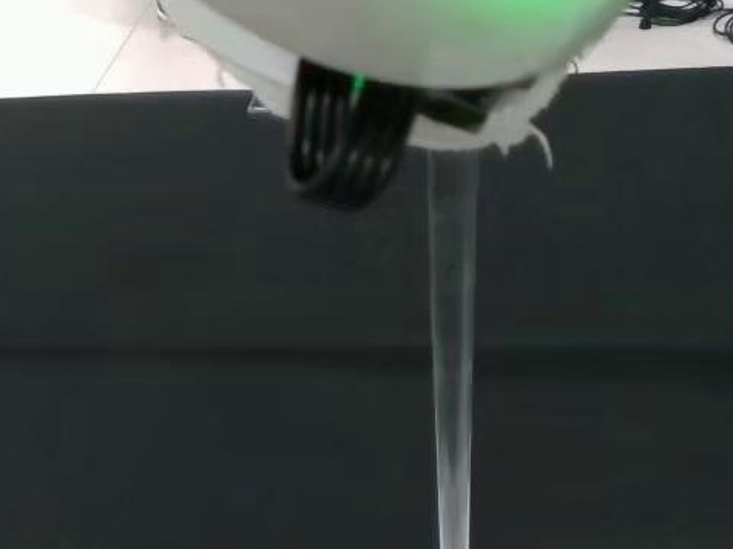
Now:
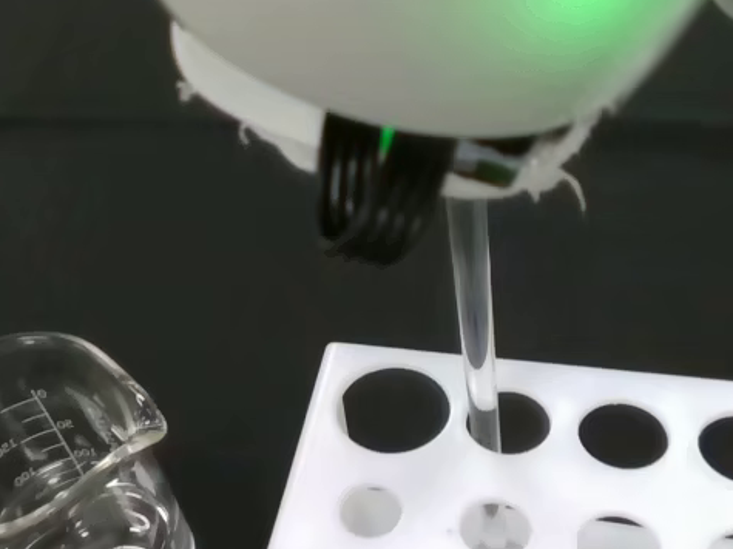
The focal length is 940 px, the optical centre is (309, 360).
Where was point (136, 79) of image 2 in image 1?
[109, 310]
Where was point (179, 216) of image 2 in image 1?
[151, 438]
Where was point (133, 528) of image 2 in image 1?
out of view
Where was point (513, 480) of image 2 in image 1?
out of view
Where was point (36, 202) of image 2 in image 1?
[19, 429]
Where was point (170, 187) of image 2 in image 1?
[142, 411]
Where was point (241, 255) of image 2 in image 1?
[208, 474]
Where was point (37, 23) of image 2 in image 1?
[18, 259]
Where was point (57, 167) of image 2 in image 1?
[38, 394]
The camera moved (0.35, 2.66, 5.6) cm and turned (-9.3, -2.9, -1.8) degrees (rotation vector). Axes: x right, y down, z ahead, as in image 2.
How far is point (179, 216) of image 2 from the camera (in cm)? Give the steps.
Match in image 1: (151, 438)
Lens distortion: small
With the camera's turn undone = (151, 438) rotated by (9.3, 2.9, 1.8) degrees = (200, 281)
Parallax in y = 281 - 216 = 65 px
Pixels from centre = 281 - 360 = -79 px
Depth = (focal length · move down - pixels from centre · move ahead) / parallax = (940 · 2.66 - (-79) · 5.6) / 65 = (2500.4 - (-442.4)) / 65 = 2942.8 / 65 = 45.3 cm
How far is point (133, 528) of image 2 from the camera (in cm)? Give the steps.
Match in image 1: out of view, so can't triangulate
Depth ≈ 29.2 cm
